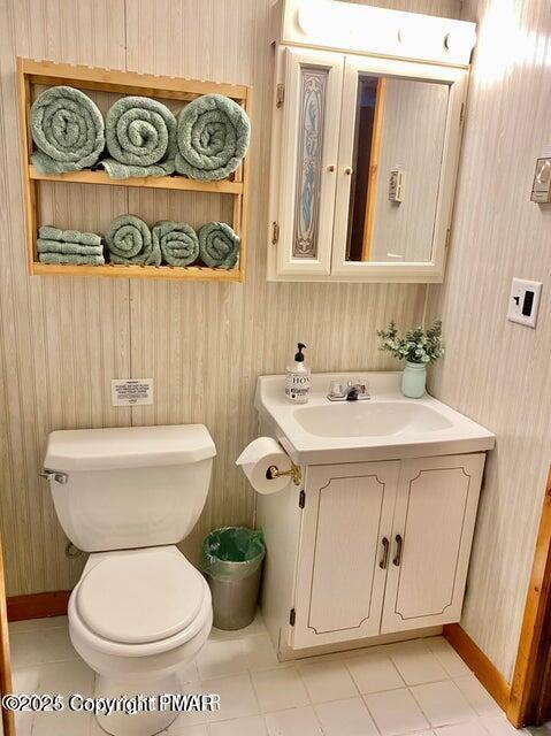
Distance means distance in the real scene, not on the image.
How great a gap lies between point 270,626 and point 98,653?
745 mm

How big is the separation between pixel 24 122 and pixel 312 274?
943 mm

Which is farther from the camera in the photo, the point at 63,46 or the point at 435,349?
the point at 435,349

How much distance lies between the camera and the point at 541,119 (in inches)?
63.7

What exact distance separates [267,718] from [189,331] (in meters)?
1.23

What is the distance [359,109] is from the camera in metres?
1.87

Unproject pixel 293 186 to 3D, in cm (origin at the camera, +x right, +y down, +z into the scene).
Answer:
(6, -57, 187)

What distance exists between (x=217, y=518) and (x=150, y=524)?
15.1 inches

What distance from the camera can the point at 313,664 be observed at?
6.49 ft

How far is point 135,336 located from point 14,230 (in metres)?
0.48

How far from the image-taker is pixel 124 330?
6.39 ft

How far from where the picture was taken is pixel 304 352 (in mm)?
2146

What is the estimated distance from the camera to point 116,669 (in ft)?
4.90

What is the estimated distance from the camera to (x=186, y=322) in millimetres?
2000

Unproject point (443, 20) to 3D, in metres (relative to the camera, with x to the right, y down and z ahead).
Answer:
(0.52, -1.09, 1.84)

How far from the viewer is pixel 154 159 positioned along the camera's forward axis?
5.55ft

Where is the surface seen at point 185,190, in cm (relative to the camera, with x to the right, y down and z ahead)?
(-28, -55, 183)

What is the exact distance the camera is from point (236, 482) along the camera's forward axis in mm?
2207

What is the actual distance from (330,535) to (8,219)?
1.36 m

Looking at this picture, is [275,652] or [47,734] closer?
[47,734]
